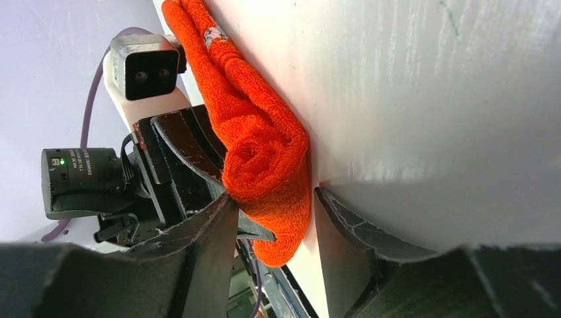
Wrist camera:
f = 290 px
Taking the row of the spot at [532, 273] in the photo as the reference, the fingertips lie above it.
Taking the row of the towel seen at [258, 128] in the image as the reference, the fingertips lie below it.
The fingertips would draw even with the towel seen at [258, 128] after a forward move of 1 in.
